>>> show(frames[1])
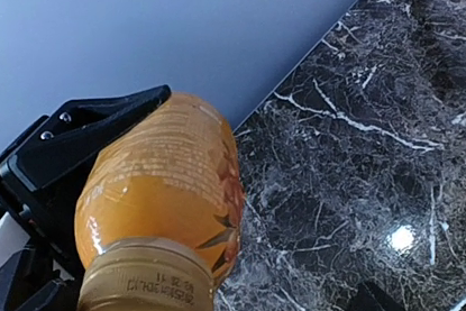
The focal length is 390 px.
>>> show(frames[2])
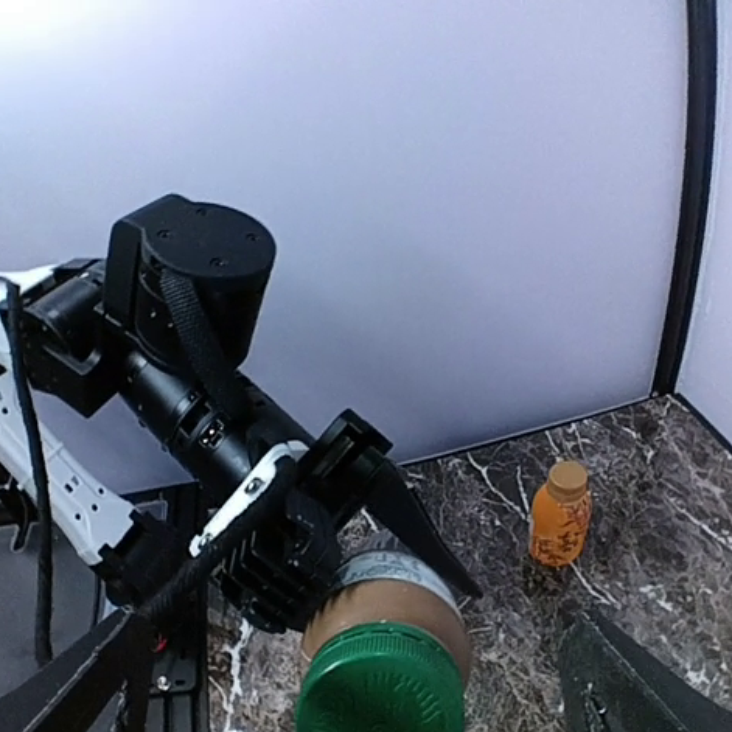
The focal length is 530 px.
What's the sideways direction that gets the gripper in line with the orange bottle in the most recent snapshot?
right
